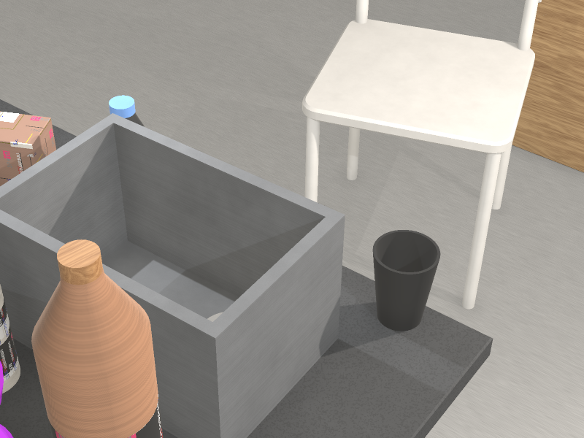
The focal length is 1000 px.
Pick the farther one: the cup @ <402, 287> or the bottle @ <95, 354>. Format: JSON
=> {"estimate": "cup"}
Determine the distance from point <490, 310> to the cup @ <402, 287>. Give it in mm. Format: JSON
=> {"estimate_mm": 1293}
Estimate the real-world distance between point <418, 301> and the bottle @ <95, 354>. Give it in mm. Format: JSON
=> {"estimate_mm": 430}
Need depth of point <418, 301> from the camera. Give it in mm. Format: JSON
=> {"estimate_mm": 1045}
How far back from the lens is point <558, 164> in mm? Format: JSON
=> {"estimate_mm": 2702}
